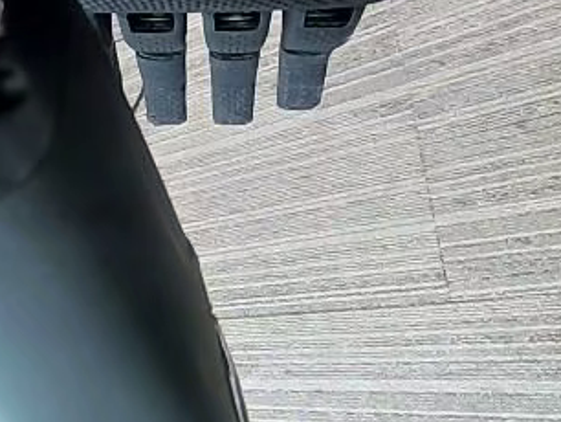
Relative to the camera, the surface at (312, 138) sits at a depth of 29.7 in.
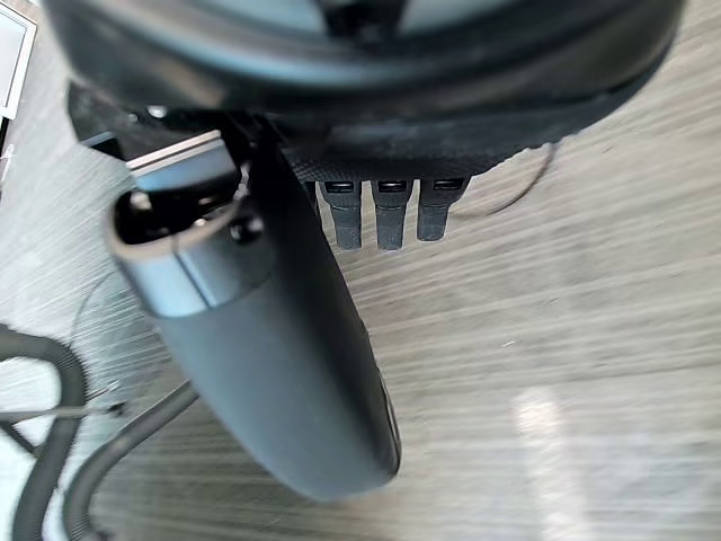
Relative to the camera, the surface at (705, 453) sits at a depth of 17.0 in.
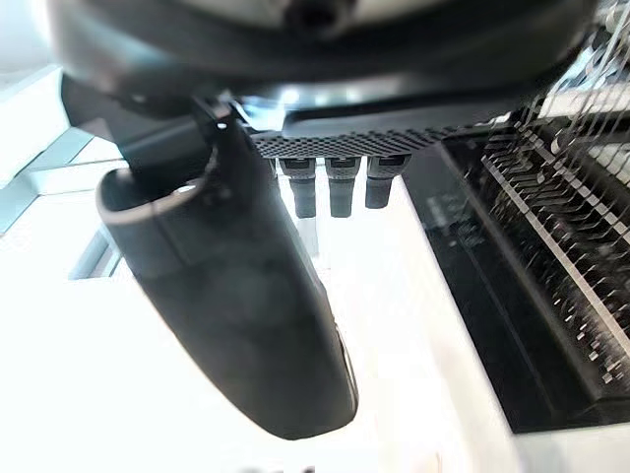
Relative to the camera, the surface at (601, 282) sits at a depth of 15.5 in.
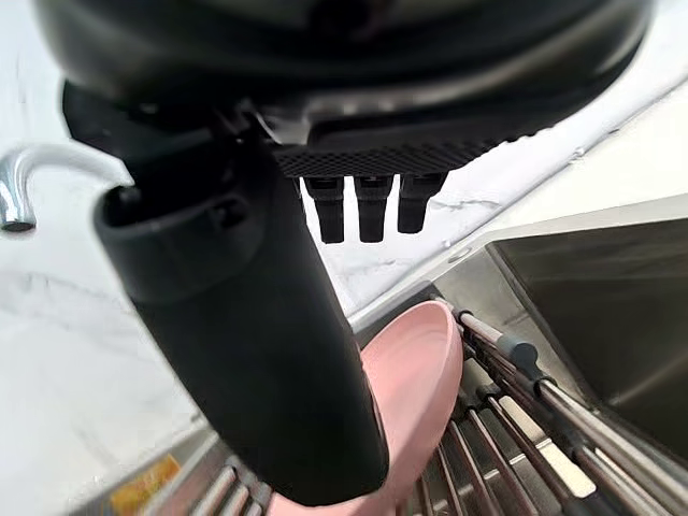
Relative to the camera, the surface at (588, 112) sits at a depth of 18.1 in.
